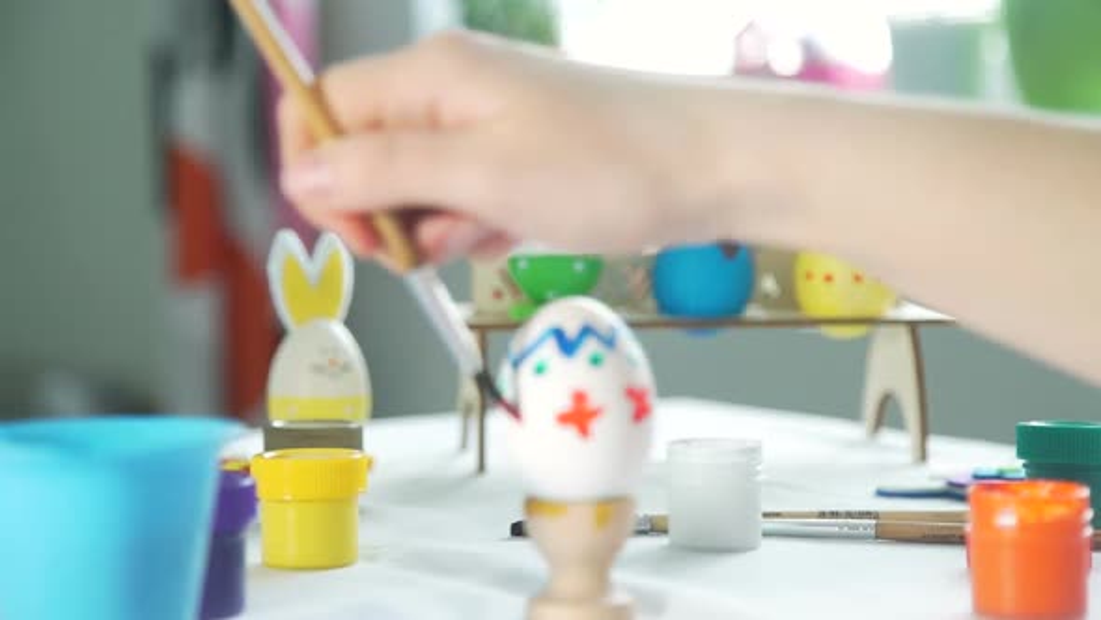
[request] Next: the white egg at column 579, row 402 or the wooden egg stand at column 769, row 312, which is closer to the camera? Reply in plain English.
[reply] Checking the white egg at column 579, row 402 against the wooden egg stand at column 769, row 312, the one with less depth is the white egg.
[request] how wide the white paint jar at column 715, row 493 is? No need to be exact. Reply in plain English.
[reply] The real width of the white paint jar at column 715, row 493 is roughly 3 cm.
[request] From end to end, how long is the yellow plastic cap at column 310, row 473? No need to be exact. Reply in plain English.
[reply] Based on the photo, the length of the yellow plastic cap at column 310, row 473 is estimated at 4 cm.
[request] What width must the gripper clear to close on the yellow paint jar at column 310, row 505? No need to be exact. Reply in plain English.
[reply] The yellow paint jar at column 310, row 505 has a width of 4 cm.
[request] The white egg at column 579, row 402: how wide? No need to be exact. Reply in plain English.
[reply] The white egg at column 579, row 402 measures 4 cm across.
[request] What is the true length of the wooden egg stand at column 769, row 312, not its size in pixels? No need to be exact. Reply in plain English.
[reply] At full length, the wooden egg stand at column 769, row 312 measures close to 22 cm.
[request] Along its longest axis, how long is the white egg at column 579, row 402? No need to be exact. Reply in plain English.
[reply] The maximum extent of the white egg at column 579, row 402 is roughly 6 cm.
